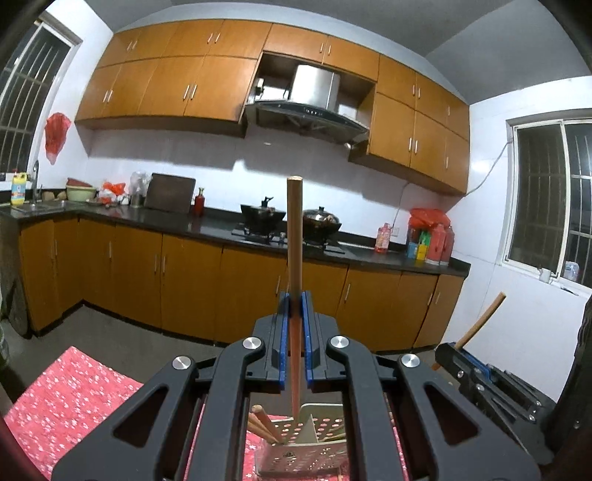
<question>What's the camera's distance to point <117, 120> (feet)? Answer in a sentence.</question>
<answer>I'd estimate 4.0 ft.</answer>
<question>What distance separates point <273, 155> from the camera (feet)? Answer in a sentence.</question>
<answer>The camera is 5.8 ft from point <273, 155>.</answer>
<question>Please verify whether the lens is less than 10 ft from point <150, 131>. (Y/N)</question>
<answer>Y</answer>
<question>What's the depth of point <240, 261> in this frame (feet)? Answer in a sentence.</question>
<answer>It's roughly 4.2 ft from the lens.</answer>
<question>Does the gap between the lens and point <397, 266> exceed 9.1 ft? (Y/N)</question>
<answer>N</answer>
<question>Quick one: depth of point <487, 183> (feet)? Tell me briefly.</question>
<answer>Maybe 4.6 ft.</answer>
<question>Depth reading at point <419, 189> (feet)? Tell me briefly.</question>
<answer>About 6.5 ft from the camera.</answer>
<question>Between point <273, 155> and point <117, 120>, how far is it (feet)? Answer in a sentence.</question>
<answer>They're about 4.6 ft apart.</answer>
